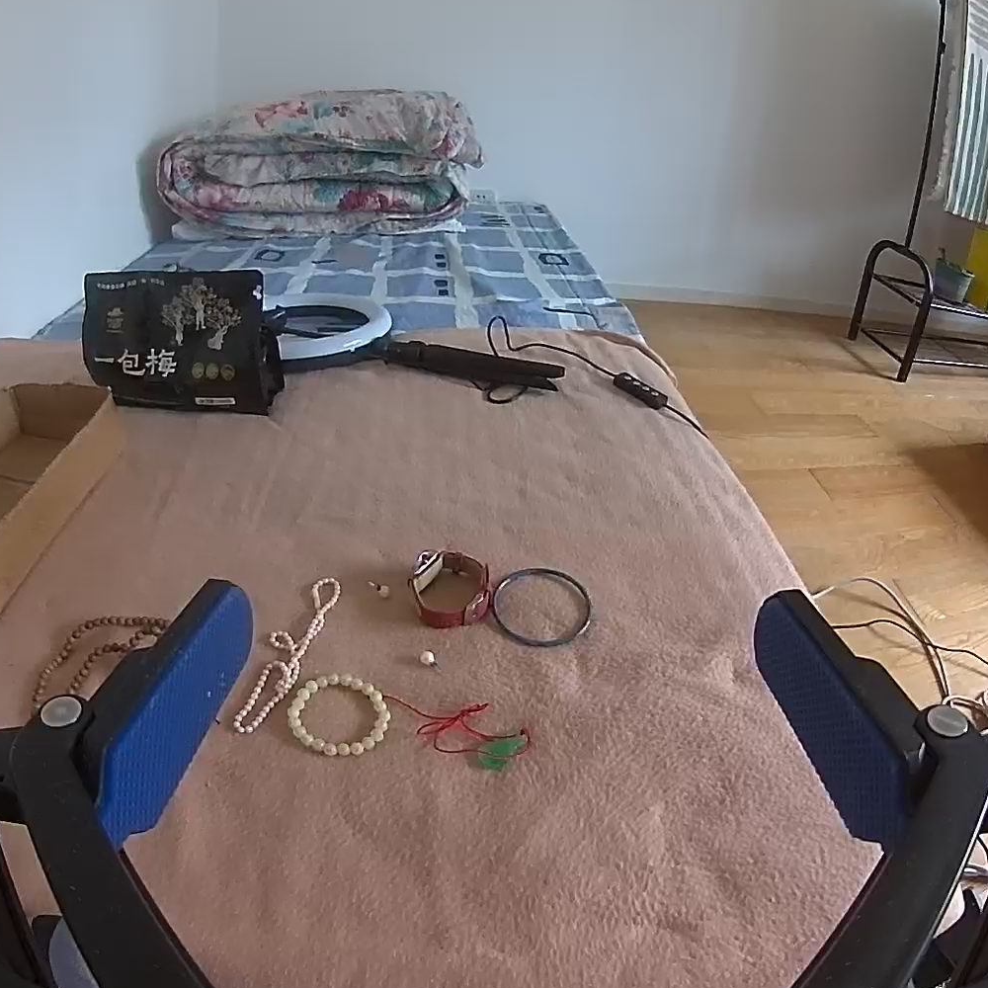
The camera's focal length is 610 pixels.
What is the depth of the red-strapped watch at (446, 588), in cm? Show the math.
True size ≈ 5.6 cm
Edge pixels: (411, 591), (489, 586)
Size in pixels = √((489 - 411)² + (591 - 586)²) = 78 px
Distance from the camera = focal length · true size / size in pixels = 610 · 5.6 / 78 = 43.8 cm
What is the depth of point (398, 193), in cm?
130.9
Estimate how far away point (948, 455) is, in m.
1.228
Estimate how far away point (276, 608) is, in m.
0.392
